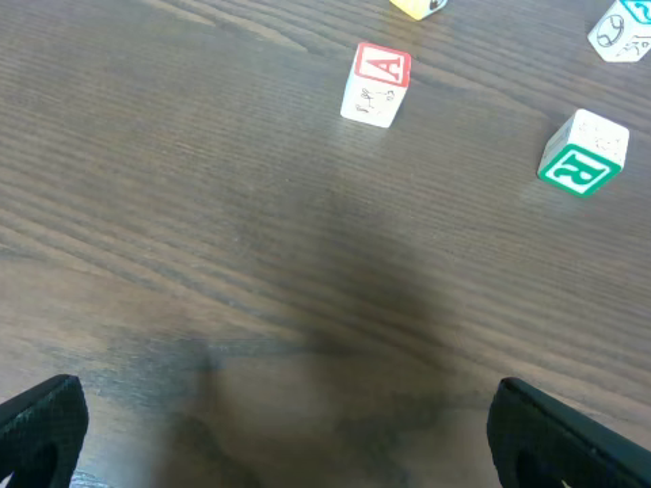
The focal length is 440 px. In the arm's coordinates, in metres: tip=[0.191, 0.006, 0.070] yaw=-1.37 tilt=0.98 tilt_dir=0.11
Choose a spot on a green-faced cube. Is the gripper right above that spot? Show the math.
Green-faced cube: at (586, 148)
Where the gripper would land: (250, 441)
Offset right in the image ≈ 0.164 m
Offset up in the image ≈ 0.140 m
Image right, in the arm's axes = (cos(yaw), sin(yaw)) = (cos(-1.37), sin(-1.37)) = (0.199, -0.980)
Image up, in the arm's axes = (-sin(yaw), cos(yaw)) = (0.980, 0.199)
Move = offset right × image right + offset up × image up = 0.164 × (0.199, -0.980) + 0.140 × (0.980, 0.199) = (0.170, -0.133) m
Target = tip + move = (0.191, 0.006) + (0.170, -0.133) = (0.361, -0.127) m
Length of the move = √(0.170² + (-0.133)²) = 0.216 m
Lined up (within 0.02 m)? 0.216 ≥ 0.02, so no
